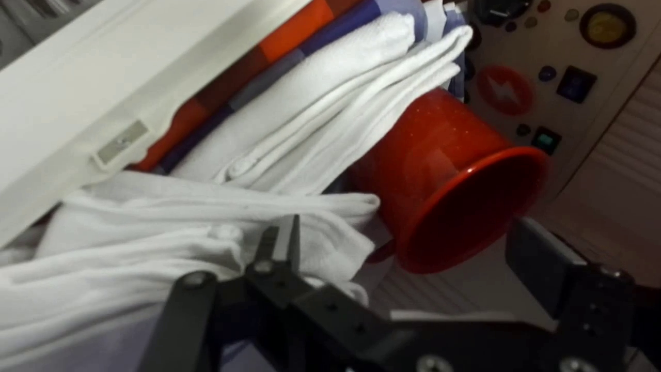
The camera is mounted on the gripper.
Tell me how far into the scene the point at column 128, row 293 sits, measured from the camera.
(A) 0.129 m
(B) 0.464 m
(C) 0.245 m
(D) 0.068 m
(A)
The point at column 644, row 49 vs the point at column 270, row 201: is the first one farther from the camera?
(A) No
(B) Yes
(B)
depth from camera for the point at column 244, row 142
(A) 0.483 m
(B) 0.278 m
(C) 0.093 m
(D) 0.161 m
(D)
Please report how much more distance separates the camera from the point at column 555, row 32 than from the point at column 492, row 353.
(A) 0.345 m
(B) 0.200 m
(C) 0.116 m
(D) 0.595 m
(C)
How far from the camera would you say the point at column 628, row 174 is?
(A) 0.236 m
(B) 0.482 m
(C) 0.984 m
(A)
